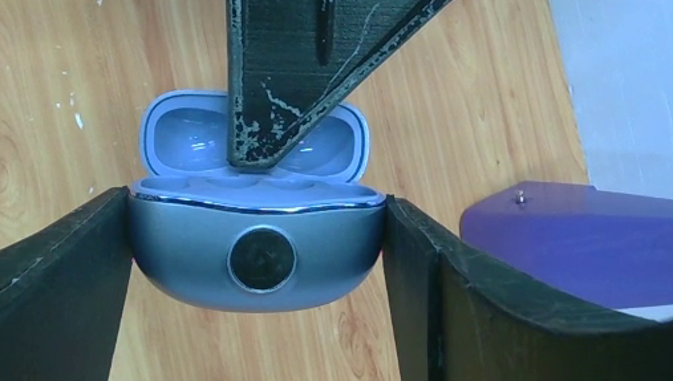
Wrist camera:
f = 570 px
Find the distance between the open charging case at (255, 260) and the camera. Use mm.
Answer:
I'd say 130 millimetres.
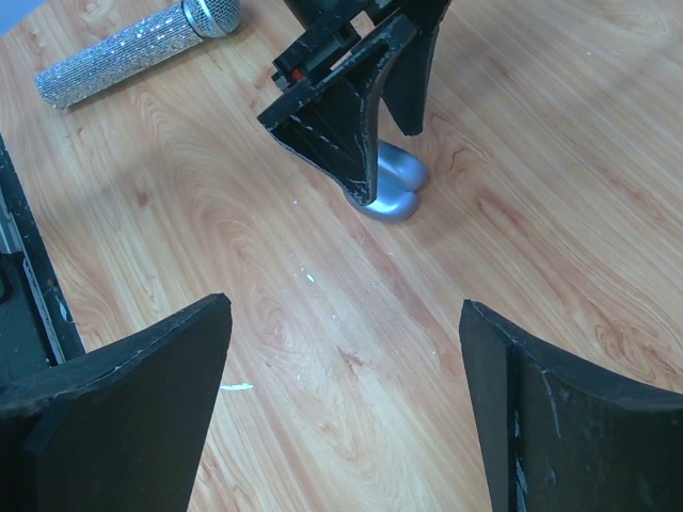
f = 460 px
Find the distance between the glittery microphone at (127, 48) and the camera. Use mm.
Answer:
I'd say 464 millimetres.
